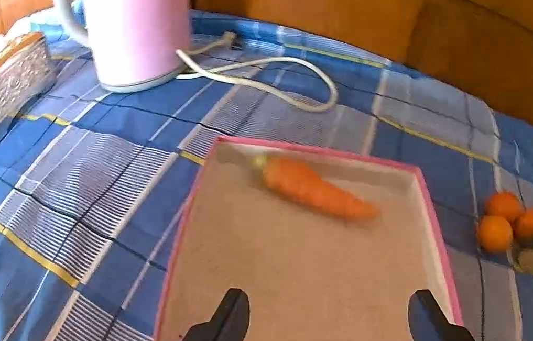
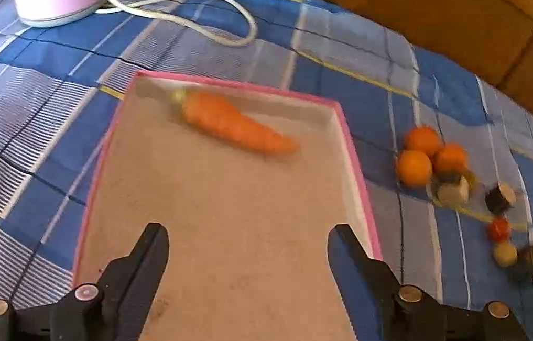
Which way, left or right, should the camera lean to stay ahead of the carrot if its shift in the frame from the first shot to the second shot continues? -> left
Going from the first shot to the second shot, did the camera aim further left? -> no
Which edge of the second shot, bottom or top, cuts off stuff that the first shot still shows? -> top
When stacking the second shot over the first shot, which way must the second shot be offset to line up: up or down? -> down
